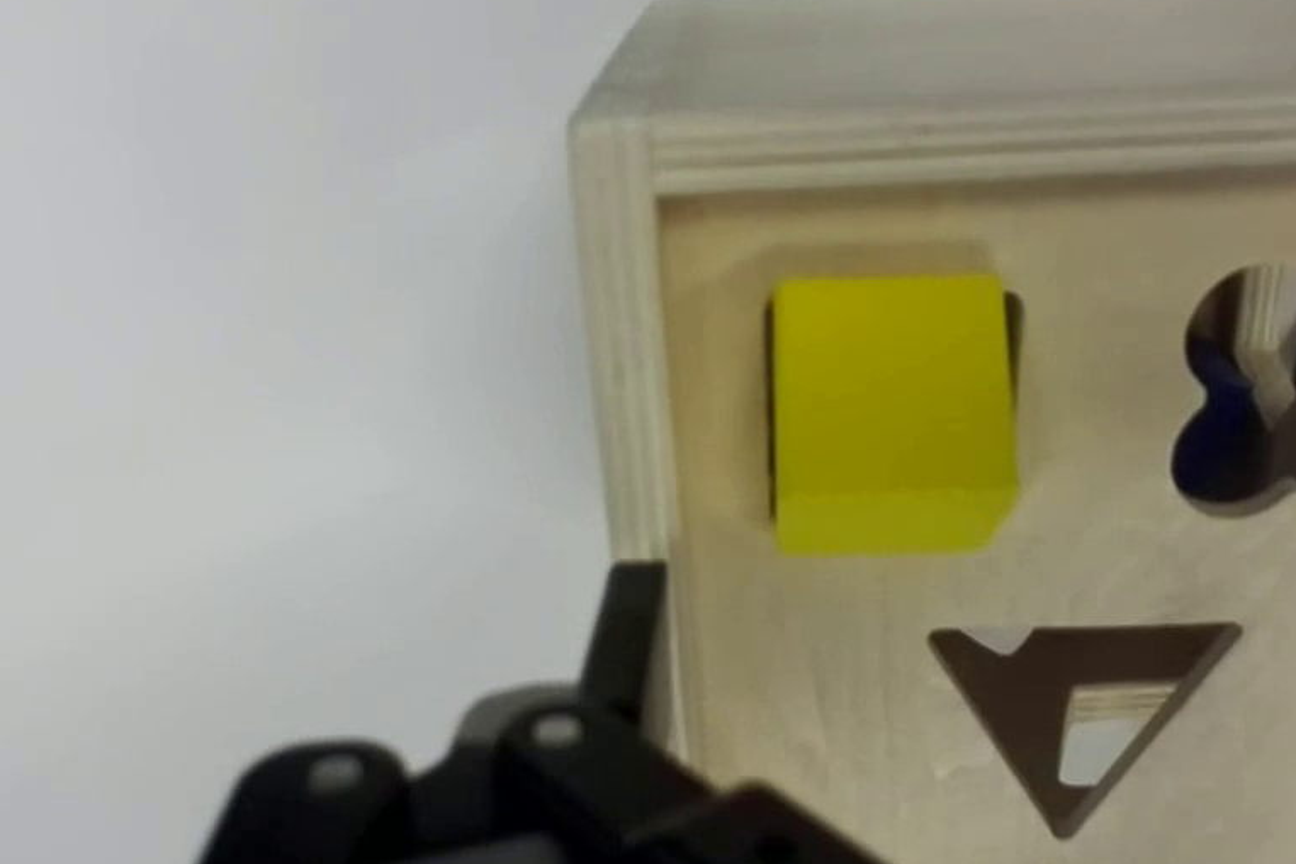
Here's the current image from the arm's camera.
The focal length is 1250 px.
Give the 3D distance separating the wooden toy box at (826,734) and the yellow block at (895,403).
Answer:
roughly 2.5 inches
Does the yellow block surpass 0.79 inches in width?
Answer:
yes
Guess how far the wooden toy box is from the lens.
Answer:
roughly 7.7 inches
